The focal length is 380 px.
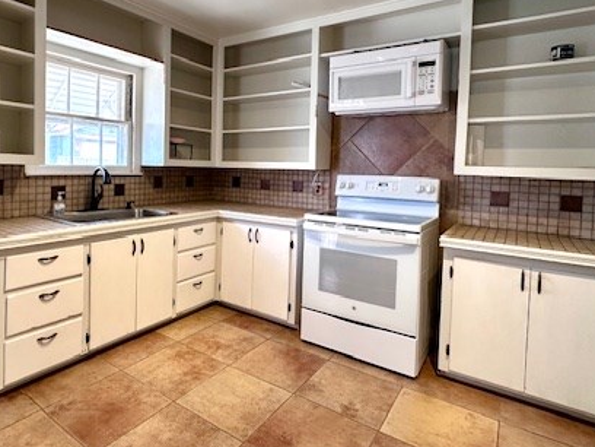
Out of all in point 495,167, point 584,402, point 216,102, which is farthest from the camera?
point 216,102

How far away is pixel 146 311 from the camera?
2.67m

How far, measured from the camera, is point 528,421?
2.27 metres

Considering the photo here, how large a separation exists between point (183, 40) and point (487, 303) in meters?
3.15

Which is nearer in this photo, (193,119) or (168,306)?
(168,306)

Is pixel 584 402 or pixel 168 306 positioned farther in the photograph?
pixel 168 306

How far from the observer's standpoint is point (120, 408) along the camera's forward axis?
6.47 ft

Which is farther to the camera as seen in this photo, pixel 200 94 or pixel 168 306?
pixel 200 94

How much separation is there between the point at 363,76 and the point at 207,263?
6.33 ft

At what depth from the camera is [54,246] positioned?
2005mm

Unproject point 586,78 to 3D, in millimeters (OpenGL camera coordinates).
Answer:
(1727, 908, -2511)

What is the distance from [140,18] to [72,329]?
243 centimetres

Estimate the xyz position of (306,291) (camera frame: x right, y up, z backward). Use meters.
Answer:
(0.04, -0.46, -2.83)

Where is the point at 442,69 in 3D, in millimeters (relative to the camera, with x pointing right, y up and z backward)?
(929, 1030, -2563)

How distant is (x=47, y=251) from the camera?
77.6 inches

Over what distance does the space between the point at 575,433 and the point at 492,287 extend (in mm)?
724

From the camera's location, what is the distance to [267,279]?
121 inches

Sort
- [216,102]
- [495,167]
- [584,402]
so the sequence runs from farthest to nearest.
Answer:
[216,102] > [495,167] > [584,402]

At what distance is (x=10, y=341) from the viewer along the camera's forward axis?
6.18 ft

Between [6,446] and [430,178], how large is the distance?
113 inches

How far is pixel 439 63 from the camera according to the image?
254 cm

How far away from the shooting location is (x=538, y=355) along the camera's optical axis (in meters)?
2.32

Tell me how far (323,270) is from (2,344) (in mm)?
1938
